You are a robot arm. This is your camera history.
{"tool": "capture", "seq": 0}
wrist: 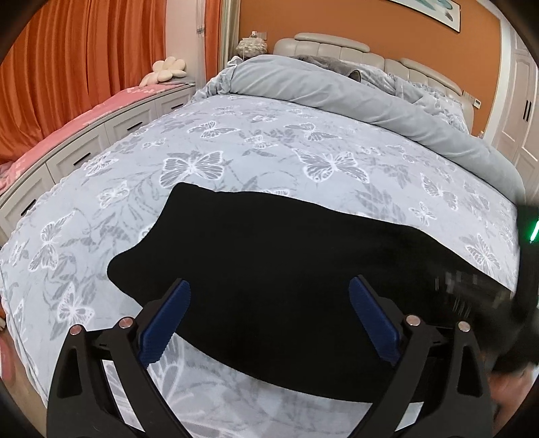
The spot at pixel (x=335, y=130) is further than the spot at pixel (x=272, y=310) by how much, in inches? 16.1 inches
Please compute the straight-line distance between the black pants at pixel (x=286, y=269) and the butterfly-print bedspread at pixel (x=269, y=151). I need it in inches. 11.6 inches
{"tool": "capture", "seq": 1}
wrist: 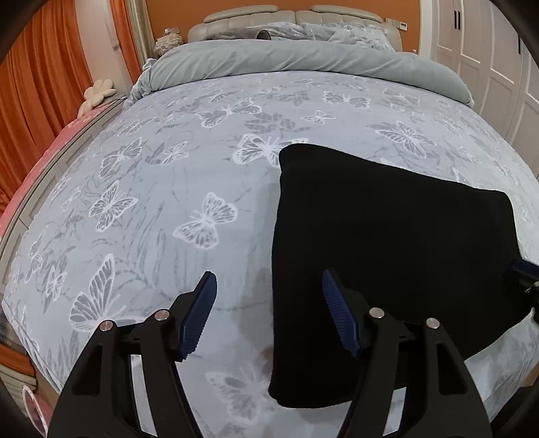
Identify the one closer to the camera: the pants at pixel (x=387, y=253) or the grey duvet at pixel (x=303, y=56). the pants
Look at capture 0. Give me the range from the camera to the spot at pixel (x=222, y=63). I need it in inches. 56.8 inches
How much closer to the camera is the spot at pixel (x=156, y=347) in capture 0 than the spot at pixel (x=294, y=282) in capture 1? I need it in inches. 2.7 inches
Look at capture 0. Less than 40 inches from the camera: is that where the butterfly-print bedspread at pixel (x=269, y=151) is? yes
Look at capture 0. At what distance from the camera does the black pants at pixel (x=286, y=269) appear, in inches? 7.6 inches
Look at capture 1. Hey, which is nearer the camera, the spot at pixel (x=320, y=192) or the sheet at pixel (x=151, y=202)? the spot at pixel (x=320, y=192)
